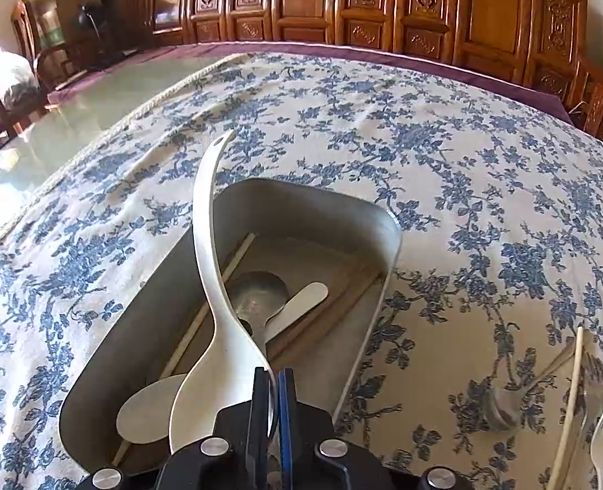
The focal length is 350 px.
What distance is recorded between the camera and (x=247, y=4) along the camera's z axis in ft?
3.942

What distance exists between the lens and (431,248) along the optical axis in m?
0.262

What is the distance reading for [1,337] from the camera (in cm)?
21.0

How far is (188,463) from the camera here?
2.44 inches

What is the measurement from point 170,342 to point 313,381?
93mm

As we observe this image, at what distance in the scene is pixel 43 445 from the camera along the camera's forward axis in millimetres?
152

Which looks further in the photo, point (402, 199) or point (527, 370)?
point (402, 199)

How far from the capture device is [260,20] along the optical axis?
4.019ft

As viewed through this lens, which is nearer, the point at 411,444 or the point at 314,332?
the point at 411,444

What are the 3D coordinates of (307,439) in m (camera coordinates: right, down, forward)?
(0.002, 0.050, 0.079)

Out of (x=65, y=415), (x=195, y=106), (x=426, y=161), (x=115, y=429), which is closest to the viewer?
(x=65, y=415)

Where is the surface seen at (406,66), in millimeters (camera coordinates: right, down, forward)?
(335, -568, 951)

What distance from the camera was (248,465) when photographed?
0.068m

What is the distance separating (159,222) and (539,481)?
35.7cm

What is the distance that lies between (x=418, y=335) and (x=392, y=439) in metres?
0.071

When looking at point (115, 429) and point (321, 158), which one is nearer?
point (115, 429)

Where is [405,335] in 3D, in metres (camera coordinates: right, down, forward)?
(0.068, 0.056, 0.211)

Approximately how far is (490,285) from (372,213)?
4.43 inches

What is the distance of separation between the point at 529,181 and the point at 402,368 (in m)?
0.296

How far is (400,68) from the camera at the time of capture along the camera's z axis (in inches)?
23.19

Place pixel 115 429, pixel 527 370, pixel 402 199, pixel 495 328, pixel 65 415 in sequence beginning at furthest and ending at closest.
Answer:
pixel 402 199
pixel 495 328
pixel 527 370
pixel 115 429
pixel 65 415

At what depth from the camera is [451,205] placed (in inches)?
11.81

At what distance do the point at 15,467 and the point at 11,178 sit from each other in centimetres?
48.6
